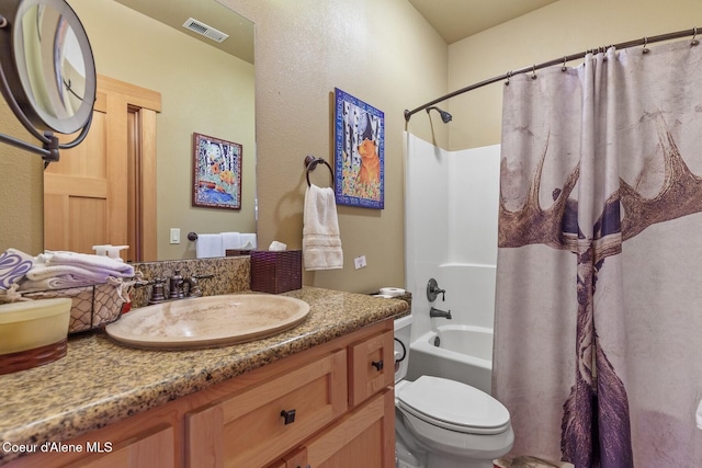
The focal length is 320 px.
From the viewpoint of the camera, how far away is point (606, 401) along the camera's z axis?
1367mm

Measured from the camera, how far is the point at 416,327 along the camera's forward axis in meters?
2.06

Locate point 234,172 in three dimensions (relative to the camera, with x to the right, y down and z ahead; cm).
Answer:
(-43, -22, 117)

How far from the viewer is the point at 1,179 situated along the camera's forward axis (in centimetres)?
72

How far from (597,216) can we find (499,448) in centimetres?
106

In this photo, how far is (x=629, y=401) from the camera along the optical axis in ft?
4.56

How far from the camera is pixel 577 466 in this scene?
1.42 meters

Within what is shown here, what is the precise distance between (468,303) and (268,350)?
2130 millimetres

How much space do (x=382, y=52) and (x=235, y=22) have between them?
990 mm

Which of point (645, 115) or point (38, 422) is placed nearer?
point (38, 422)

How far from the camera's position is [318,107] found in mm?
1474

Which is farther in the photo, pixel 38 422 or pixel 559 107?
pixel 559 107

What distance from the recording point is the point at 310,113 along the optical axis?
4.71 feet

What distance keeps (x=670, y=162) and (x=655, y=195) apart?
14 cm

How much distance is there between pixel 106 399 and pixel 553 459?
187 centimetres

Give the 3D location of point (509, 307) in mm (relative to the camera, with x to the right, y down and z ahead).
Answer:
(791, 367, 1596)

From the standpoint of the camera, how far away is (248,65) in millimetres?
1196

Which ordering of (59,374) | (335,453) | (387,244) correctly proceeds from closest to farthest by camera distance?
(59,374)
(335,453)
(387,244)

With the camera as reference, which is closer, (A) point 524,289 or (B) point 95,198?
(B) point 95,198

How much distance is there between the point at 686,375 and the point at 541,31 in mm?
2159

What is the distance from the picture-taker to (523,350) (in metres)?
1.59

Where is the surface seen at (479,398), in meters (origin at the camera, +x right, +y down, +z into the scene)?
(0.55, 0.70, 1.36)

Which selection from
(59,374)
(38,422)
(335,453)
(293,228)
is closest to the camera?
(38,422)
